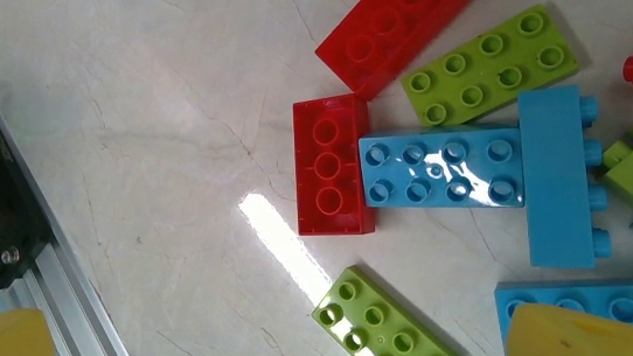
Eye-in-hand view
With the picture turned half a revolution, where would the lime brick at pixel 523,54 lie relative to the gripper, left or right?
left
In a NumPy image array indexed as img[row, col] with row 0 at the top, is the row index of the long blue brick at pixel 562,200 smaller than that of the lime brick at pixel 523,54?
no
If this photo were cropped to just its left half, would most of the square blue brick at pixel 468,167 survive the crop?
no
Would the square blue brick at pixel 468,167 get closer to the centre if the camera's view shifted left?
no
